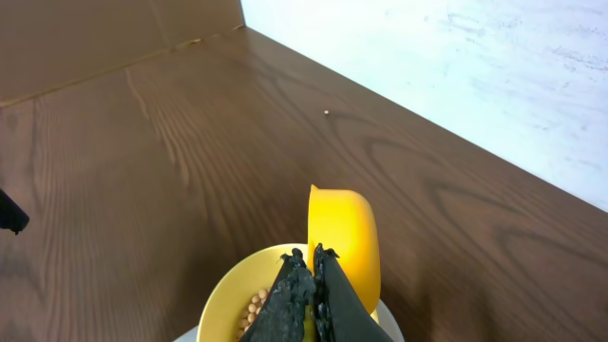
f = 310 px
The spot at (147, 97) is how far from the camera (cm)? 62.1
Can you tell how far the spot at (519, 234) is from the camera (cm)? 31.8
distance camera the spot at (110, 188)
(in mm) 436
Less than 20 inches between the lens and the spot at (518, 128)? yes
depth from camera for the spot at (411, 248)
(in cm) 31.9
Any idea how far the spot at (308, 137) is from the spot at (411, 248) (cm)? 22.6
